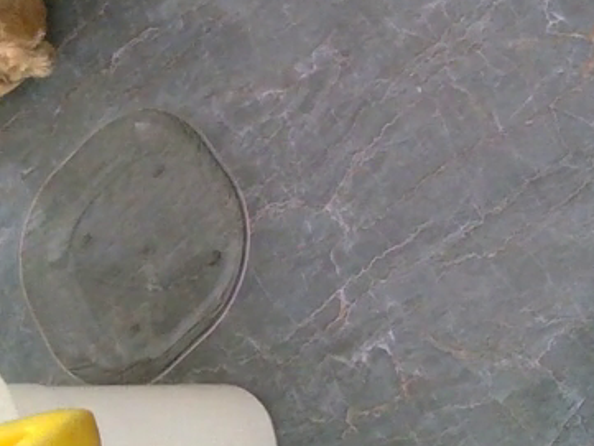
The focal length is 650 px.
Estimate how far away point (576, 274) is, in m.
0.281
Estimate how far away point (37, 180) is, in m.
0.404
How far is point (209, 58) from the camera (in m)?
0.375
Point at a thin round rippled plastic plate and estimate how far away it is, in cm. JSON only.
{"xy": [137, 226], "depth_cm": 36.9}
